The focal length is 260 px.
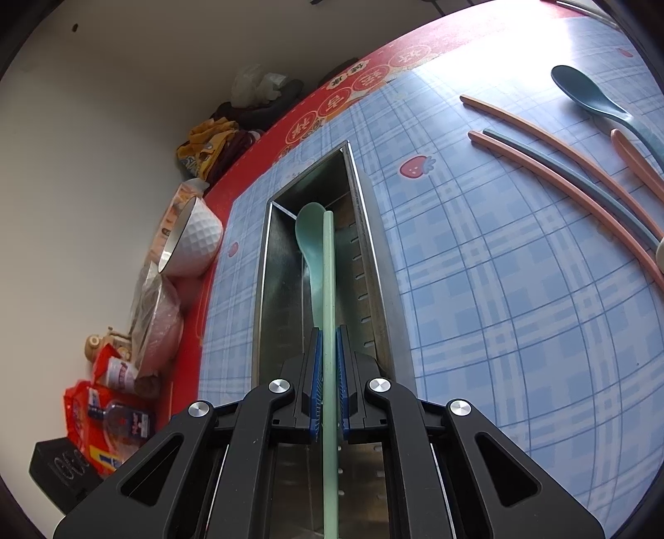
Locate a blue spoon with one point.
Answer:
[581, 91]

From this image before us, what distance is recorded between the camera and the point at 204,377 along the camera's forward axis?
276mm

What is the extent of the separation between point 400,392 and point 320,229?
14.3 cm

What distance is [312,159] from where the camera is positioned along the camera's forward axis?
0.968 feet

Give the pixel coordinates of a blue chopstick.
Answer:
(581,183)

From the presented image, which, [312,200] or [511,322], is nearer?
[511,322]

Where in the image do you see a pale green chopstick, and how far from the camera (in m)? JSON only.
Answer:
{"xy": [329, 265], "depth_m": 0.141}

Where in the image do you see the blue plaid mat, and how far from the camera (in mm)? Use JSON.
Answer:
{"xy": [477, 290], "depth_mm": 117}

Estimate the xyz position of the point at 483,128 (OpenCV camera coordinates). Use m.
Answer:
(0.118, -0.111, 0.144)

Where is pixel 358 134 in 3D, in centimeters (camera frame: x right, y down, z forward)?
(3.4, -15.5, 24.9)

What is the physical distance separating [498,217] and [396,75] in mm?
273

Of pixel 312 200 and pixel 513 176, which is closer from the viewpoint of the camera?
pixel 513 176

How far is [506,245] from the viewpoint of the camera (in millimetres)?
113

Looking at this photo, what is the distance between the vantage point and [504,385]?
9.0cm

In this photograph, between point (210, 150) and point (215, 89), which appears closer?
point (210, 150)

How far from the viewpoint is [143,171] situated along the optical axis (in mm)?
691

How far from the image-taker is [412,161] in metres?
0.181

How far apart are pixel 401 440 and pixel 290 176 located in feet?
1.054

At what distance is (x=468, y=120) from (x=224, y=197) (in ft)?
1.607

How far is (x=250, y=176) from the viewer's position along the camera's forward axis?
1.438ft

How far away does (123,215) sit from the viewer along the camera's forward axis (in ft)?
1.984

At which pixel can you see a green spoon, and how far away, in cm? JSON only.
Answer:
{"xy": [308, 231], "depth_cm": 20.3}

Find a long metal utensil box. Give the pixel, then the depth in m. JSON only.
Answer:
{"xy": [282, 269], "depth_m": 0.201}
